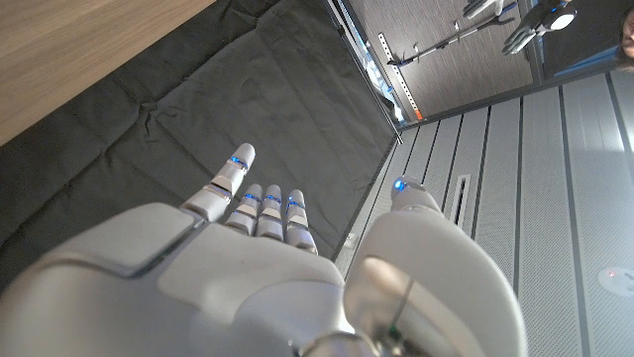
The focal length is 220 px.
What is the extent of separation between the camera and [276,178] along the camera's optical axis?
2.449 feet

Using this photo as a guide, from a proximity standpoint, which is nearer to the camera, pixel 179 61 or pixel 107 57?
pixel 107 57

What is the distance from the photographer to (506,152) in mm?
1391

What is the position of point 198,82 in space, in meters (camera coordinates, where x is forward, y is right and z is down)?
(0.578, -0.300, -0.246)

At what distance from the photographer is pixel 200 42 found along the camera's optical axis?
0.578m

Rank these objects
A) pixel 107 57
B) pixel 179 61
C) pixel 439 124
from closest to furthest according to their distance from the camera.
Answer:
1. pixel 107 57
2. pixel 179 61
3. pixel 439 124

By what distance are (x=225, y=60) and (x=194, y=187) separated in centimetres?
34.0

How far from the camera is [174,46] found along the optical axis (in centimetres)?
53.7

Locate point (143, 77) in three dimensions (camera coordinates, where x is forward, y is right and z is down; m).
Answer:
(0.497, -0.384, -0.222)

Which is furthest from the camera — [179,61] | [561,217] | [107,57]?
[561,217]

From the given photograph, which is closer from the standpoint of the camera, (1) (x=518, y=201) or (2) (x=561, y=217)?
(2) (x=561, y=217)

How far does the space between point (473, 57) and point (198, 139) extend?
178.1 cm

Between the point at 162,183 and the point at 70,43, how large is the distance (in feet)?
0.999

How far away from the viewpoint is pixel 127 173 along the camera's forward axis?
0.482 m

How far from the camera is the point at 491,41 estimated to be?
1374 millimetres

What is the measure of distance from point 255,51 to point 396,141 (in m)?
0.800

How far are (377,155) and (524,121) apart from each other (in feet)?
3.702

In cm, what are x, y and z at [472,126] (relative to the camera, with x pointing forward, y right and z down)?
(168.0, 121.9, -40.6)

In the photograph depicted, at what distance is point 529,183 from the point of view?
120.2 centimetres

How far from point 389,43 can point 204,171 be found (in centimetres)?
161.5

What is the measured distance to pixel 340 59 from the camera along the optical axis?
936mm

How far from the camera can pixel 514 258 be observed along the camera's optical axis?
106.6 centimetres

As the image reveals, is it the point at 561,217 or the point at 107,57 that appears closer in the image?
the point at 107,57
